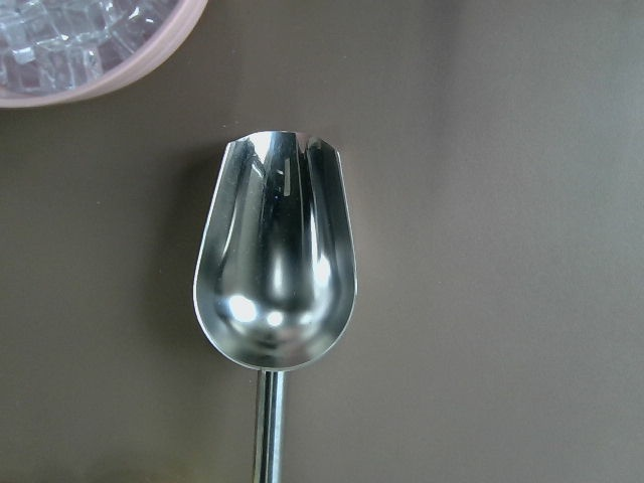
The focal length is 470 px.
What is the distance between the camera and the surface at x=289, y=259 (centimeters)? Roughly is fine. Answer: 30 centimeters
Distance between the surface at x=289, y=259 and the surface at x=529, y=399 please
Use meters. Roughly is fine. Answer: 0.20 meters
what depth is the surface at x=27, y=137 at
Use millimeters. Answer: 308 millimeters
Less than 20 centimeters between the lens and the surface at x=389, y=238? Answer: No
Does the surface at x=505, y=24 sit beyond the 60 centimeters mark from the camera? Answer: No
